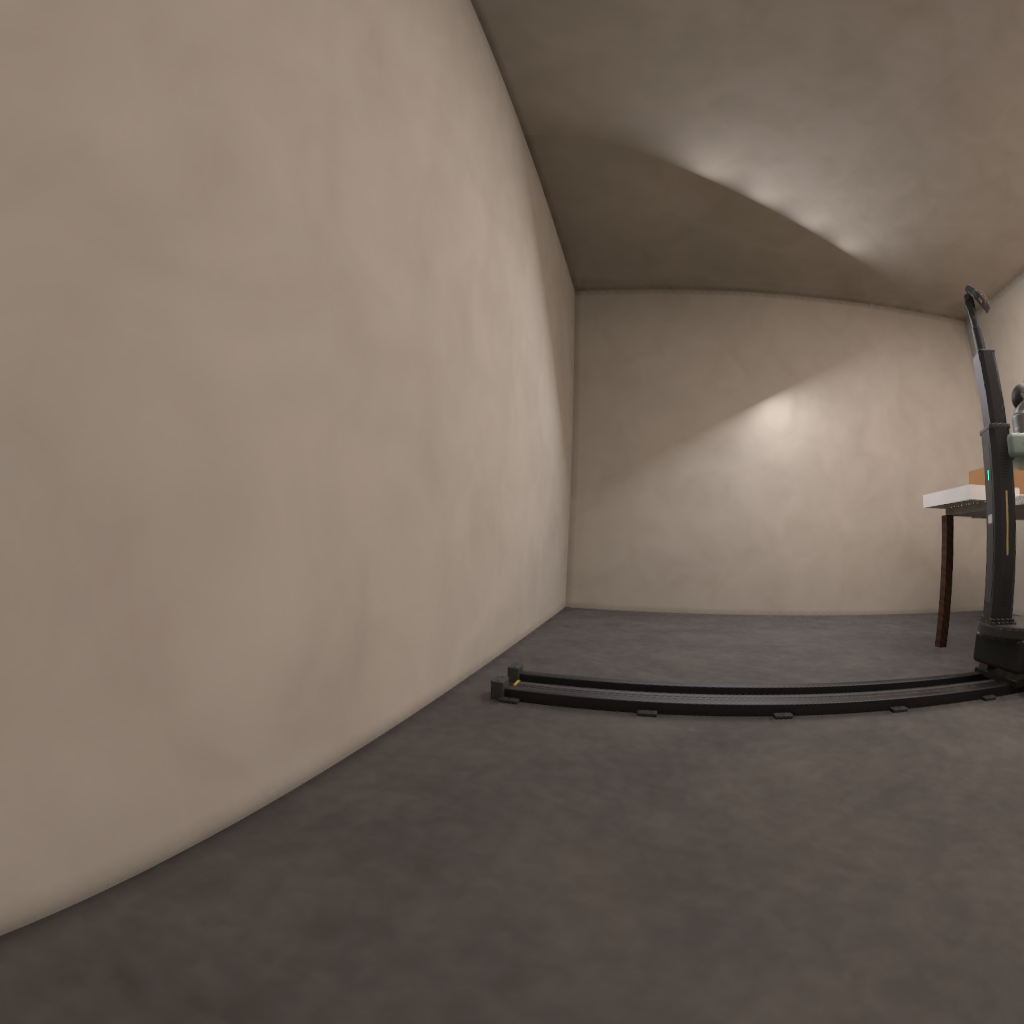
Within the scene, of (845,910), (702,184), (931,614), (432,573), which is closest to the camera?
(845,910)

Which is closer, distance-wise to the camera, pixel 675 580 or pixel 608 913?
pixel 608 913

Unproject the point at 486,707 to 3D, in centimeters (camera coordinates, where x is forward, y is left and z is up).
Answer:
(132.5, 7.5, -57.1)

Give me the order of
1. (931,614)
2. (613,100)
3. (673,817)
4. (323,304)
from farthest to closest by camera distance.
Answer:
(931,614) > (613,100) > (323,304) > (673,817)

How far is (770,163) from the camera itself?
2.05m

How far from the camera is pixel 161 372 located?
1.585 ft

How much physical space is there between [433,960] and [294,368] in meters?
0.89

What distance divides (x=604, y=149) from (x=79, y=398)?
2.91 m

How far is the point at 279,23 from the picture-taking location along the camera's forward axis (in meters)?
0.47

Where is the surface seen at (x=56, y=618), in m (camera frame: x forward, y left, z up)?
(0.346, 0.495, -0.116)

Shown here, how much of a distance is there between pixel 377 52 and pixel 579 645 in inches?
96.74

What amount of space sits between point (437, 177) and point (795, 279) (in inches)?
135.81

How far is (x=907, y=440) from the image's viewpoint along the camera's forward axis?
313.8cm

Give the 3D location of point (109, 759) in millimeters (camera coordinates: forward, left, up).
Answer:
(384, 490, -301)

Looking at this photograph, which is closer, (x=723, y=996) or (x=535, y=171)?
(x=723, y=996)

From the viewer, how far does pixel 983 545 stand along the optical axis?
2838mm

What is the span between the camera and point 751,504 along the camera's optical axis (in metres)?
3.50

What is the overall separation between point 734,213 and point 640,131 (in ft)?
3.27

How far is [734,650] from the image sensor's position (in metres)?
2.14

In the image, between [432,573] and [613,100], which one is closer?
[432,573]

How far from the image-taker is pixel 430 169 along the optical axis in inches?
45.45

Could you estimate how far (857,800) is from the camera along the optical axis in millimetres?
645

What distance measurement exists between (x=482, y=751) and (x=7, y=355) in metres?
1.11
